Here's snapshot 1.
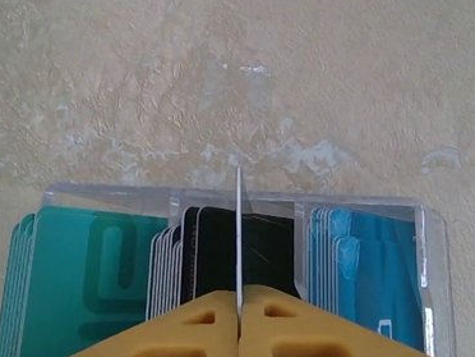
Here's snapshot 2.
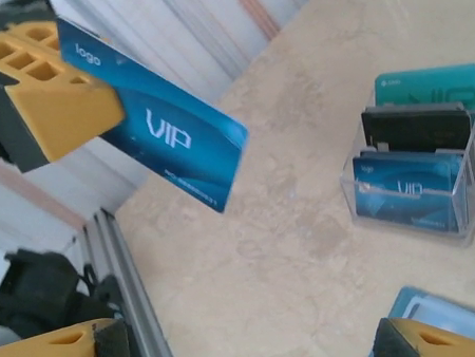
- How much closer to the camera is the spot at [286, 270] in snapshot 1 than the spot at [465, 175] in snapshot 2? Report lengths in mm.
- 153 millimeters
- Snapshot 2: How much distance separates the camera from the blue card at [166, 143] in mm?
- 168 millimeters
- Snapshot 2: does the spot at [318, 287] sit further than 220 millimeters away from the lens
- yes
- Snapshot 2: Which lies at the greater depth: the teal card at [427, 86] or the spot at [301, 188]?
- the spot at [301, 188]
